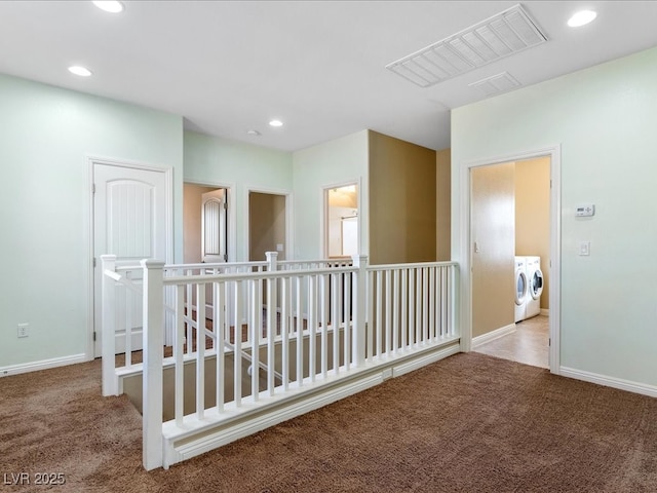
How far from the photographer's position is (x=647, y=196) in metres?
2.65

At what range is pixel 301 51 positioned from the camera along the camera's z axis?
270 cm

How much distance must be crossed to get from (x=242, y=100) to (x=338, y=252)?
3737 mm

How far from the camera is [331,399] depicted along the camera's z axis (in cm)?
255

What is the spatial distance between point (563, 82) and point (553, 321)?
2.07 m

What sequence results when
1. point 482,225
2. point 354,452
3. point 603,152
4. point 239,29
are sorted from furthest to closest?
point 482,225, point 603,152, point 239,29, point 354,452

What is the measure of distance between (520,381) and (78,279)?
4087 millimetres

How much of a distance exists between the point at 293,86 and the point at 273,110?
0.65 metres

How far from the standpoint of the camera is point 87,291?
343 centimetres

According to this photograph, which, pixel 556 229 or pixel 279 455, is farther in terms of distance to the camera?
pixel 556 229

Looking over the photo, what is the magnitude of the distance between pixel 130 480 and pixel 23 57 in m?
3.13

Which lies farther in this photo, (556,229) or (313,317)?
(556,229)

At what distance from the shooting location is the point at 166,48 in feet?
8.61

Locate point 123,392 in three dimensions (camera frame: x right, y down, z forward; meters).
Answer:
(-1.56, 1.12, 2.71)

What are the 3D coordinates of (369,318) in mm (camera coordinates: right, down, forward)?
(373, 666, 3271)

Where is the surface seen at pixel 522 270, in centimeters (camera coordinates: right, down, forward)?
(272, 34, 499)

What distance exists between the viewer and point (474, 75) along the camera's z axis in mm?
3037

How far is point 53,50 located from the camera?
266 centimetres

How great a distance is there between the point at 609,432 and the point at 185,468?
2.43m

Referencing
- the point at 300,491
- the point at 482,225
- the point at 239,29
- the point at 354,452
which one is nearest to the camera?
the point at 300,491

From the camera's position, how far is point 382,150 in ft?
15.7

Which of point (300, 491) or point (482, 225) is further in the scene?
point (482, 225)

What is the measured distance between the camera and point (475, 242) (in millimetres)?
3898
